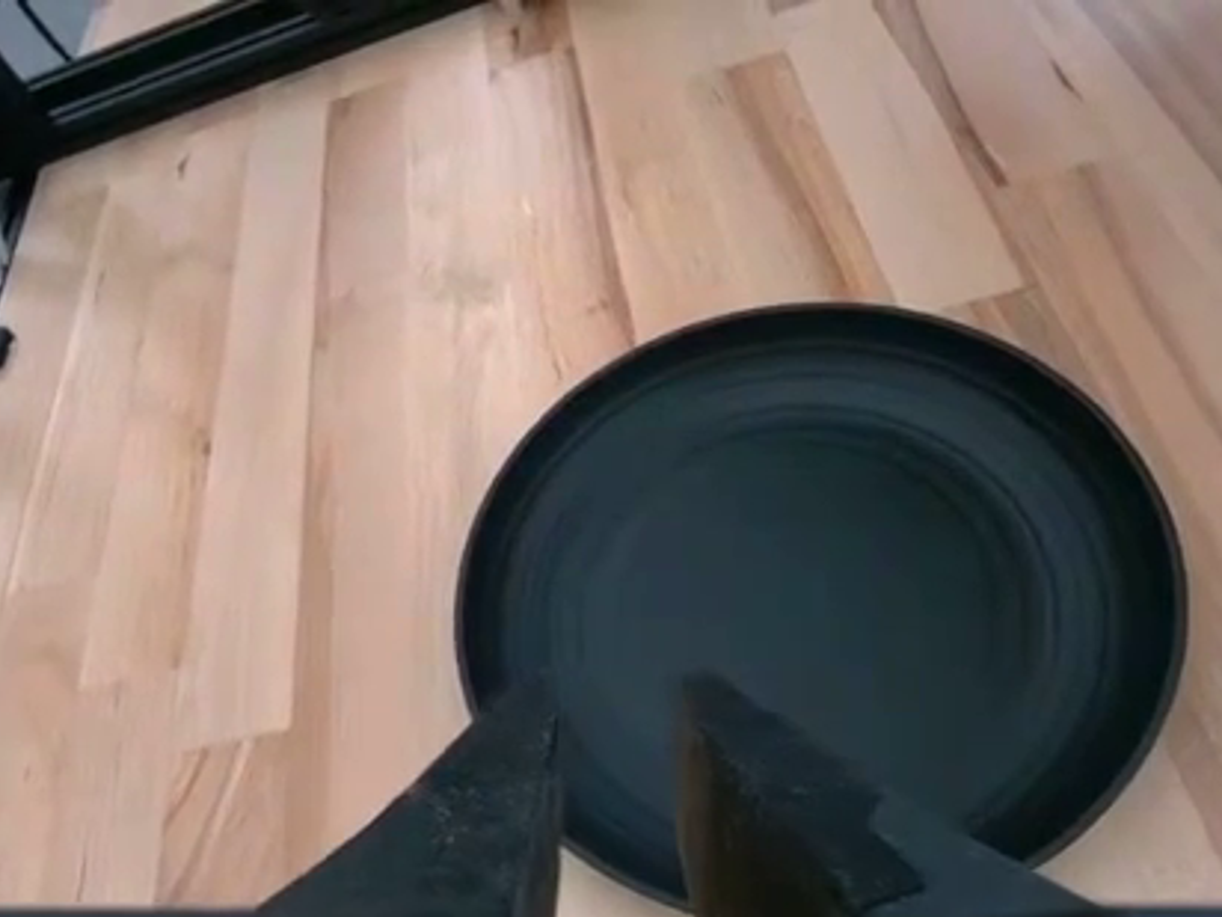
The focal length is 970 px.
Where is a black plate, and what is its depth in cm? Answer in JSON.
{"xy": [826, 508], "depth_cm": 30.0}
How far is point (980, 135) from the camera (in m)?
0.372
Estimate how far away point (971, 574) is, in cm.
27.4
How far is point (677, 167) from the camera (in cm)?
41.4
